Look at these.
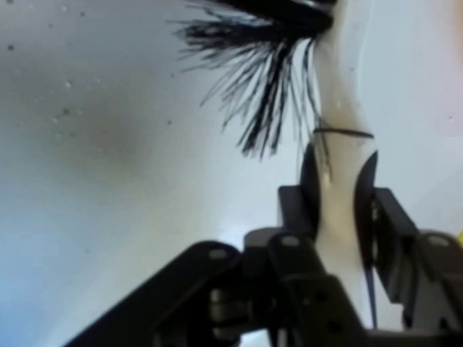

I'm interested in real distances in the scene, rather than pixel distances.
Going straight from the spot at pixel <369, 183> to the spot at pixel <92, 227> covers 0.10 meters.
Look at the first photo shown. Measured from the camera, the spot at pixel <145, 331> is 0.09 meters away.
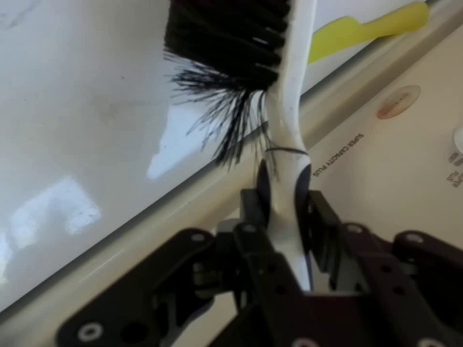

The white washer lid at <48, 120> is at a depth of 0.18 meters.
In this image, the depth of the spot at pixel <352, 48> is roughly 0.30 meters.
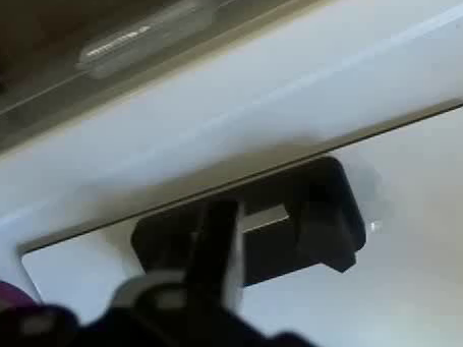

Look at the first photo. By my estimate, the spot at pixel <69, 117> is 0.17 meters from the camera.
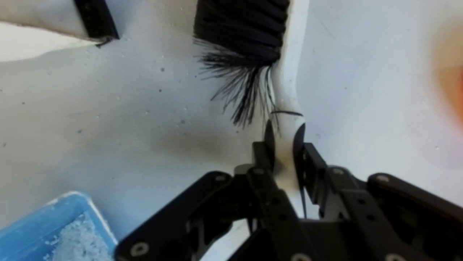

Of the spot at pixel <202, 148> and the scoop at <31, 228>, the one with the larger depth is the spot at pixel <202, 148>.
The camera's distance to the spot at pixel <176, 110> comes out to 0.17 meters.
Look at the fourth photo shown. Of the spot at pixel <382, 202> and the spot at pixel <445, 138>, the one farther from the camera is the spot at pixel <445, 138>.
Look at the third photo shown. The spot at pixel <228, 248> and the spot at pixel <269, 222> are 0.32 meters apart.
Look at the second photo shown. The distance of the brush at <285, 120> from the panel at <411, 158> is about 0.13 meters.
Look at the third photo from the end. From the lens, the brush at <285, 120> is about 0.17 meters away.
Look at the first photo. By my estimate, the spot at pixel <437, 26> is 0.26 meters from the camera.
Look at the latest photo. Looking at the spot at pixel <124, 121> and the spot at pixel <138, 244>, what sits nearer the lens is the spot at pixel <138, 244>.
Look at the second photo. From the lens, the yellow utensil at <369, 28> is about 0.30 meters away.
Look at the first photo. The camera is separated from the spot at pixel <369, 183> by 0.16 meters.
